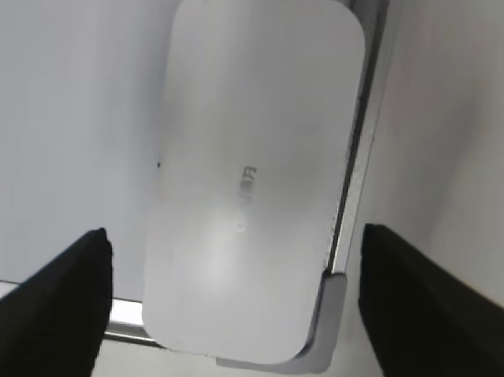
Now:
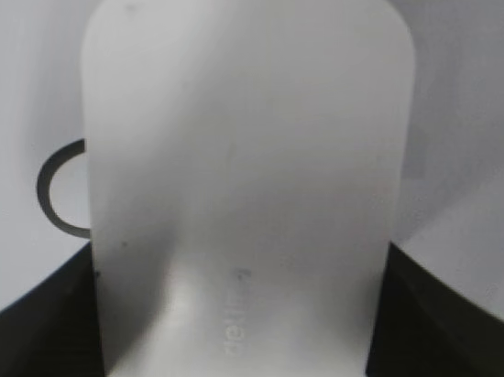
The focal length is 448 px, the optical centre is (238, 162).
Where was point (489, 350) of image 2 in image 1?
on the gripper
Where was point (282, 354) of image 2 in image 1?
out of view
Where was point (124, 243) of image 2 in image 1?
moved
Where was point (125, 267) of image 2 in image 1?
moved
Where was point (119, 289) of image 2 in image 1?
moved
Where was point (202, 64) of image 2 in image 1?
out of view
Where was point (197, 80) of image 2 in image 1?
out of view
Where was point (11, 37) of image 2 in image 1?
out of view
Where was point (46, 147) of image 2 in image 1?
out of view
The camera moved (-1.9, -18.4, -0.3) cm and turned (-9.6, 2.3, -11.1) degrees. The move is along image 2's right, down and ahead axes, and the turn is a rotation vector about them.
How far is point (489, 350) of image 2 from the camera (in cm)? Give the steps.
In image 1: it moves with the camera, so can't triangulate
Estimated depth ≈ 6.7 cm
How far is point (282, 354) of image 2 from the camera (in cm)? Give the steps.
In image 1: out of view, so can't triangulate
Estimated depth ≈ 9.6 cm
